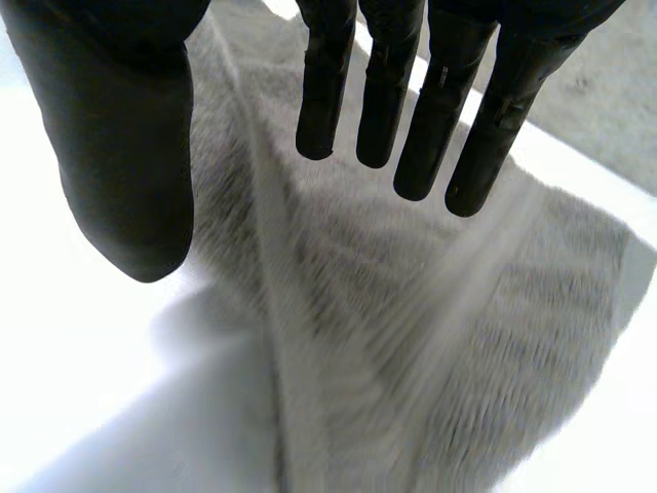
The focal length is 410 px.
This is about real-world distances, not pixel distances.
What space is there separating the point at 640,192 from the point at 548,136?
5.42 inches

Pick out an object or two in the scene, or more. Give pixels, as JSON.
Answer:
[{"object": "towel", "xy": [411, 339]}]

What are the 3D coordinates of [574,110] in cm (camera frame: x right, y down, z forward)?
(34.9, -18.6, 56.0)

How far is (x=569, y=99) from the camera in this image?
55.9cm

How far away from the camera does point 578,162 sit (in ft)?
1.740

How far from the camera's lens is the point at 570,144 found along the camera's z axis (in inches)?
22.64

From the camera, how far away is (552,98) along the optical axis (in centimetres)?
57.0

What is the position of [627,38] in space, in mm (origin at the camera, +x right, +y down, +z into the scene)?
(379, -256, 502)

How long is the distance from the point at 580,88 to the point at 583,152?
0.087m

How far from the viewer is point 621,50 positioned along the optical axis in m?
0.509

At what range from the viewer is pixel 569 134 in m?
0.572

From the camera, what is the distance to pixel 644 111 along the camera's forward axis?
516 millimetres

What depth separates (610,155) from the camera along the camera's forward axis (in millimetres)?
553
